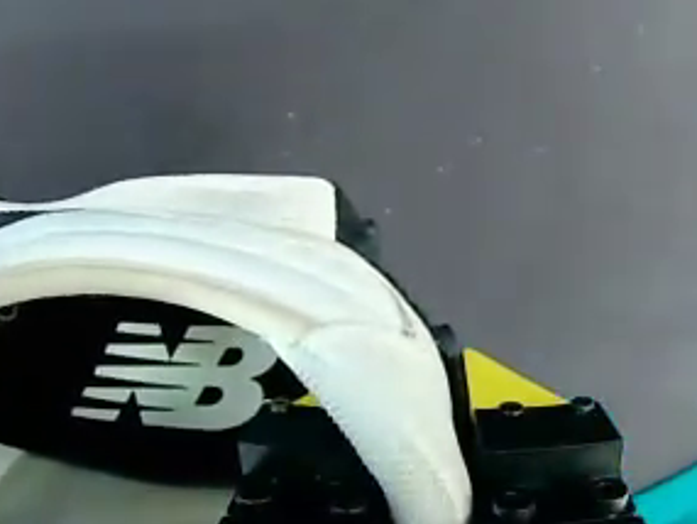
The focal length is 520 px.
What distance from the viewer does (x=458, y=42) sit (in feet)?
0.76

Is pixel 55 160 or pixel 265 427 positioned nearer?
pixel 265 427

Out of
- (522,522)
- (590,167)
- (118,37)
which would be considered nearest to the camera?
(522,522)

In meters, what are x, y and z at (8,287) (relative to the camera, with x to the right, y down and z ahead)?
(-0.061, 0.008, 0.079)

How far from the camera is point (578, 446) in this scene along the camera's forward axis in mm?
76

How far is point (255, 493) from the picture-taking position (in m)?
0.08

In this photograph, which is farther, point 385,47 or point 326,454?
point 385,47

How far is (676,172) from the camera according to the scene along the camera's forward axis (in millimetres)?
270

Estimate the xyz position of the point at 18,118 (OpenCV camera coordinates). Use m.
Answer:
(-0.162, -0.057, 0.206)

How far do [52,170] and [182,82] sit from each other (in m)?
0.08

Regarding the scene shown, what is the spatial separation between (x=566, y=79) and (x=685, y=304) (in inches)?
7.07

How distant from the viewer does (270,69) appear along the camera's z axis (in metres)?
0.22

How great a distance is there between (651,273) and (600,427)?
250 millimetres

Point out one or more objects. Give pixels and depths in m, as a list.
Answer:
- shoe (145, 265): 0.081 m

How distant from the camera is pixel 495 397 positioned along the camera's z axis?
0.10 meters

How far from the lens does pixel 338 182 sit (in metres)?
0.24

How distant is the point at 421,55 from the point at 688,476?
38.1cm

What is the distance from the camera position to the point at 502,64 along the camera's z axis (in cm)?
23.7
